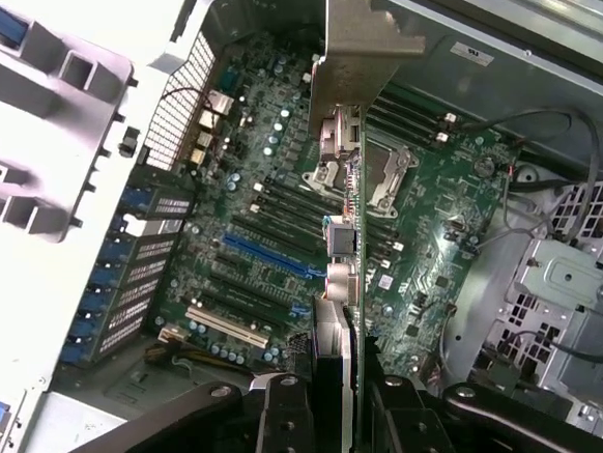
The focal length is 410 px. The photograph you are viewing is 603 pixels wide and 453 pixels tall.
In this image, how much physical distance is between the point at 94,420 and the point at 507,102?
1.320 feet

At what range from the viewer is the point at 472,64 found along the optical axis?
1.030 feet

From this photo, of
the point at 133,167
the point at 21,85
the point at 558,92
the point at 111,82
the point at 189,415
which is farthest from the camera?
the point at 111,82

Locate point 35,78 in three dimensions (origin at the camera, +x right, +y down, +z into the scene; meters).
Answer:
(-0.276, -0.154, 0.428)

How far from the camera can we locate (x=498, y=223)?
0.41 m

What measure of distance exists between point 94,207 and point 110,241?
4.0 centimetres

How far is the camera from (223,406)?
0.311 ft

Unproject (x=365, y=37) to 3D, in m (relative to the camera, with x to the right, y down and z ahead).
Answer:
(0.017, -0.049, 0.106)

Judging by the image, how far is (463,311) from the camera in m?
0.42

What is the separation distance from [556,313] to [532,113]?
176mm

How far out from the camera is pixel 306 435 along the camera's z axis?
0.266 feet

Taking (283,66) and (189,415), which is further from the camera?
(283,66)

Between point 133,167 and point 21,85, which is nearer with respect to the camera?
point 133,167

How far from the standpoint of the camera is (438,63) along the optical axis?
1.107 ft

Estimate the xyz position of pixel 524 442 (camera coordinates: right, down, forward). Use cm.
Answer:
(4.8, 4.7, 8.5)

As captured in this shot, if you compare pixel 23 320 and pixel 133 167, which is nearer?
pixel 133 167

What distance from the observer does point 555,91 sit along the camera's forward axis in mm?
289

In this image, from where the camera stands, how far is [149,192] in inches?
12.00

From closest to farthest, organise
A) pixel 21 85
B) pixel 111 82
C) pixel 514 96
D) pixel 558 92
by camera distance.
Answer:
1. pixel 558 92
2. pixel 514 96
3. pixel 21 85
4. pixel 111 82

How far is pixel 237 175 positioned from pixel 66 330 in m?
0.20

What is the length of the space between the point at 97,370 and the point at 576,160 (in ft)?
1.56

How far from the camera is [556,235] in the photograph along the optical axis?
1.295ft

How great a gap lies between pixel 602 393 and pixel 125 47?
0.56 metres
